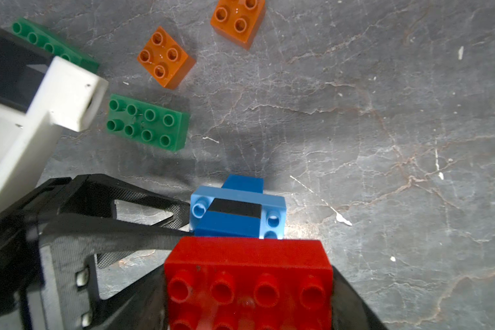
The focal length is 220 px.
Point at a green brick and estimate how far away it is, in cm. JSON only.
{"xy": [156, 125], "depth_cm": 18.3}
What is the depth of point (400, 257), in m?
0.194
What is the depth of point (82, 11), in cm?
19.5
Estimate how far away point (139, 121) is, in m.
0.185
